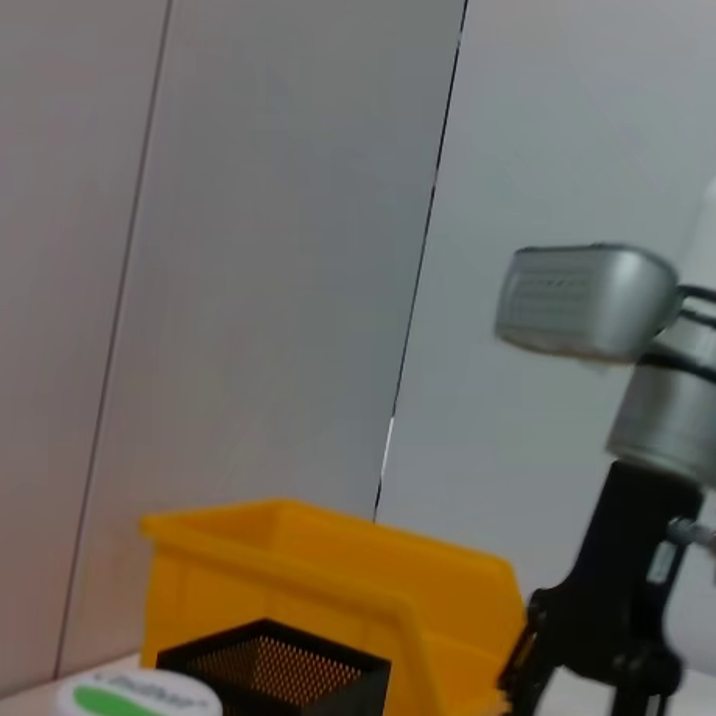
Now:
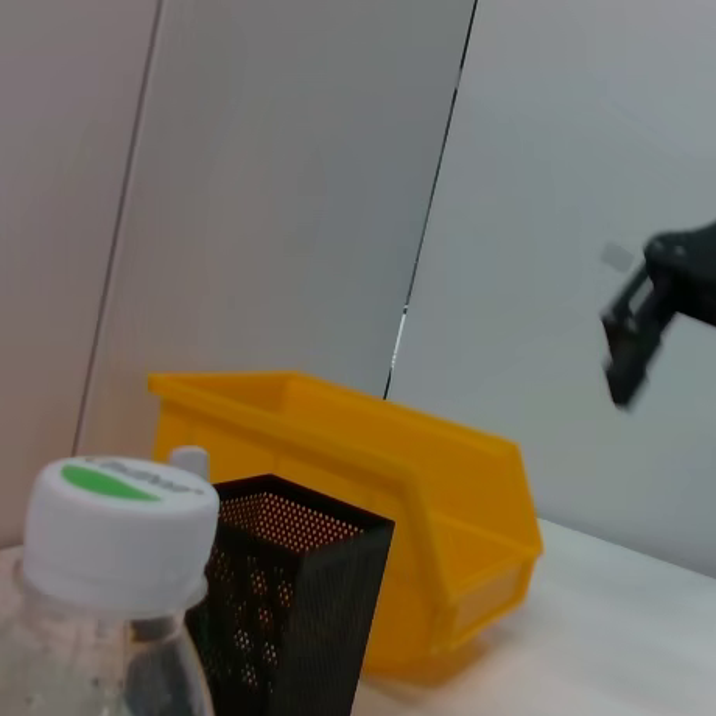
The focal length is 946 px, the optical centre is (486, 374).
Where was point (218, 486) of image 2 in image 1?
[215, 636]
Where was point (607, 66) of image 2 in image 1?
[573, 181]
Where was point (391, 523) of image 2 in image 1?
[388, 663]
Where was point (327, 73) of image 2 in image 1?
[306, 208]
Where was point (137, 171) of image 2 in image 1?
[126, 319]
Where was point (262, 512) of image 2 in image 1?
[259, 658]
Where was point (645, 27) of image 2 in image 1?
[606, 144]
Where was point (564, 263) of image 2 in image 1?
[544, 369]
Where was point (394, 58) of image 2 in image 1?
[369, 187]
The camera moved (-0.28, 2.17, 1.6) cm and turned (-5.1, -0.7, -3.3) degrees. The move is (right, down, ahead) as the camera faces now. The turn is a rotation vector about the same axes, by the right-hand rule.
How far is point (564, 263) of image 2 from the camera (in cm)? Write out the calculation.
Same point in image 1: (544, 369)
Lens distortion: small
Corrected for the turn = (544, 369) rotated by (5.1, 0.7, 3.3) degrees = (559, 288)
Disparity in y = 288 − 263 = 25 px
Pixels from centre = 288 − 374 = -86 px
Depth = (focal length × move down − pixels from centre × move ahead) ÷ disparity = (946 × 2.17 − (-86) × 1.6) ÷ 25 = (2052.82 − (-137.6)) ÷ 25 = 2190.42 ÷ 25 = 87.6 cm
